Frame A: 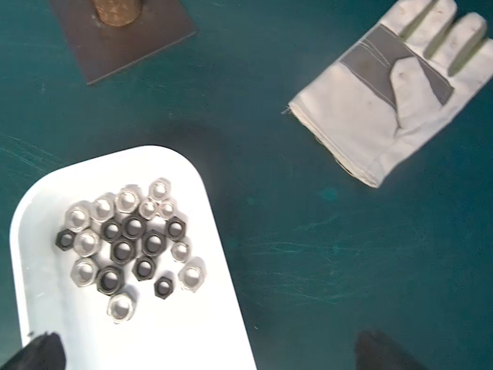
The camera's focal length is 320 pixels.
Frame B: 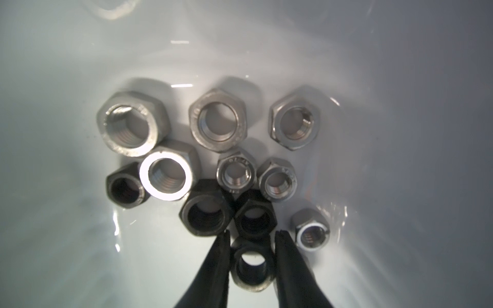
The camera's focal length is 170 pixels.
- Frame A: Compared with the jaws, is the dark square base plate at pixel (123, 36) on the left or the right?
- It's left for the dark square base plate at pixel (123, 36).
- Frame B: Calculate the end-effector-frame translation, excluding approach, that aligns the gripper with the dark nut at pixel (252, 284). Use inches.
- The move is 0.1 in to the right and 0.0 in down.
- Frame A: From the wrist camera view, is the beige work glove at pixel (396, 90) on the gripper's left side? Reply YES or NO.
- NO.
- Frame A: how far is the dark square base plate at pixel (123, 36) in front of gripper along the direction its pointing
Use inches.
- 14.1 in ahead.
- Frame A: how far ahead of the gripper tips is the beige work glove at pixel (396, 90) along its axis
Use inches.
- Estimated 12.8 in.
